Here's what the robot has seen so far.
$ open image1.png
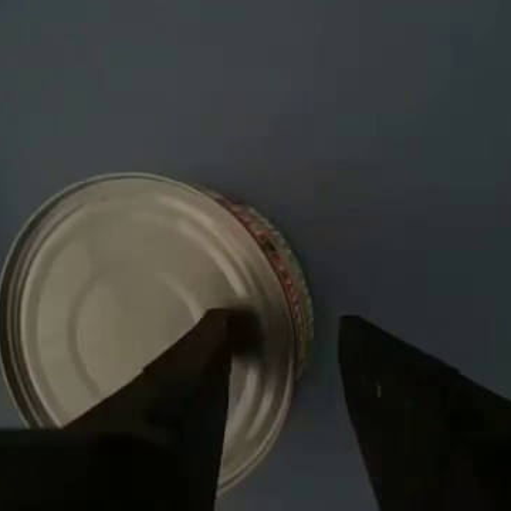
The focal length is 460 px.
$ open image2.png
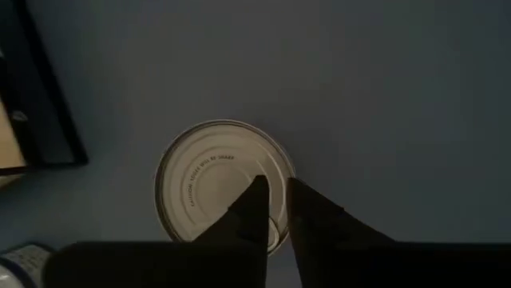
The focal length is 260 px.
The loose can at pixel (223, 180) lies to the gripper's left.
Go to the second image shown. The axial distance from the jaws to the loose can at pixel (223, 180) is 3.6 cm.
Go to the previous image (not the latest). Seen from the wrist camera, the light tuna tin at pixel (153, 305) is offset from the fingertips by 3.4 cm to the left.
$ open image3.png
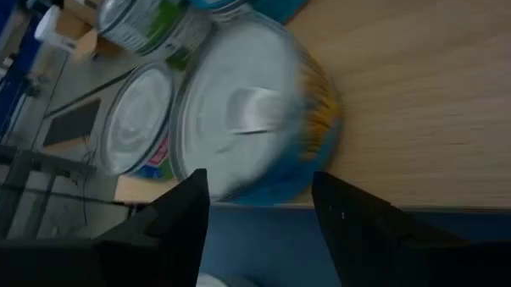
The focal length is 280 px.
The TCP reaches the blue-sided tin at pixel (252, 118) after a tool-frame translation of 0.5 cm to the left, 2.3 cm up and 1.5 cm forward.
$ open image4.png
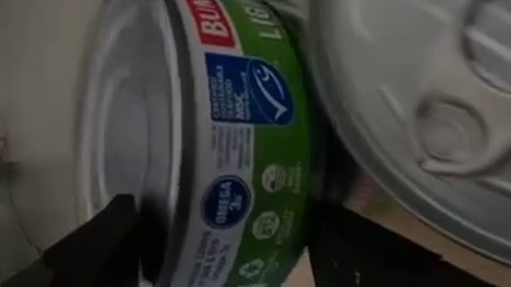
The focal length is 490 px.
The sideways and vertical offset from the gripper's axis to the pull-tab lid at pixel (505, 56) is 3.7 cm to the right and 4.2 cm up.
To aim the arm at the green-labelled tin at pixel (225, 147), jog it 0.4 cm to the left and 2.2 cm up.
